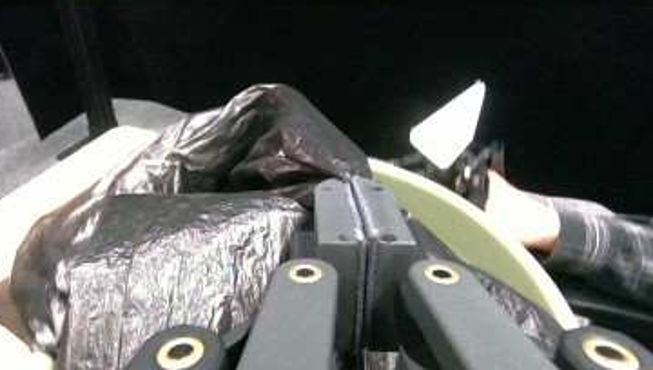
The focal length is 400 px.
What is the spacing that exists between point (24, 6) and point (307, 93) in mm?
964

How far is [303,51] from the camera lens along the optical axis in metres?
1.374

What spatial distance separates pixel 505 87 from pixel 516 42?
143 millimetres

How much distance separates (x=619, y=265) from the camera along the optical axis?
0.427m

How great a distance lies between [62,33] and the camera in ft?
4.509

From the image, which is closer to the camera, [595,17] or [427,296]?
[427,296]

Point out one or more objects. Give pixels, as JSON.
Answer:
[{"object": "bag", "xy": [173, 238]}]

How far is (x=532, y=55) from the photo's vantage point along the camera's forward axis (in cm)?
120.8

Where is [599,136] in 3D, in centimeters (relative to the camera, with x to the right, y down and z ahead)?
(88.6, -15.6, 129.8)

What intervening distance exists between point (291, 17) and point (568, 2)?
82.2 centimetres

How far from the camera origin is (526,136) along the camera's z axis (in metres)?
1.358

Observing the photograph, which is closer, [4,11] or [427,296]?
[427,296]

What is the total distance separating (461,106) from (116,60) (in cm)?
163.2

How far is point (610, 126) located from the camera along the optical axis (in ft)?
4.175

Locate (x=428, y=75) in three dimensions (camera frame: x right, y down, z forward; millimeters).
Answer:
(339, -364, 1316)

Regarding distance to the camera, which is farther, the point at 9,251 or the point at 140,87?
the point at 140,87

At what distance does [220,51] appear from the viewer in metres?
1.453

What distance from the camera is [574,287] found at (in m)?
0.460
